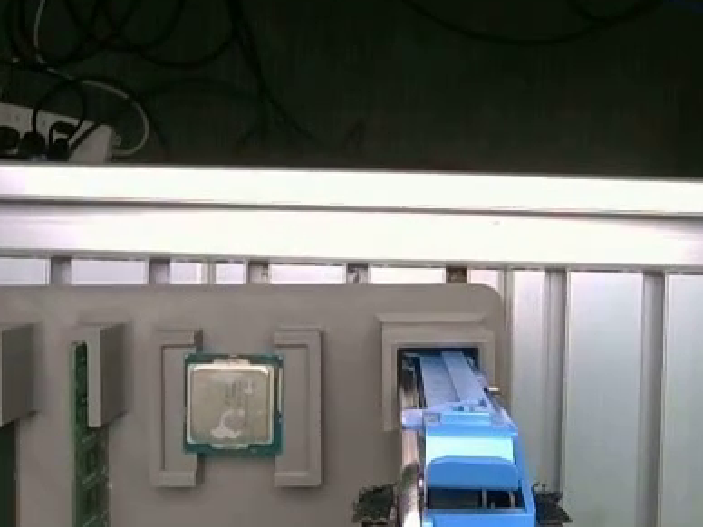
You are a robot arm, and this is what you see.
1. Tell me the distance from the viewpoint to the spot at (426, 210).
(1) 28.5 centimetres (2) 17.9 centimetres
(1)
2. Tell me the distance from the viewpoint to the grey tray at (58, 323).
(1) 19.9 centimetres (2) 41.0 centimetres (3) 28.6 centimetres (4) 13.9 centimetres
(3)
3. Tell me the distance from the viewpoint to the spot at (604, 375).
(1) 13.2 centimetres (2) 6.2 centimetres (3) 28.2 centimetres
(3)
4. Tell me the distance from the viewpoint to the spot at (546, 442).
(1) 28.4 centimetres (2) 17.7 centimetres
(1)
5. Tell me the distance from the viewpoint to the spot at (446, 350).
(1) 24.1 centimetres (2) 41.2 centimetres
(1)
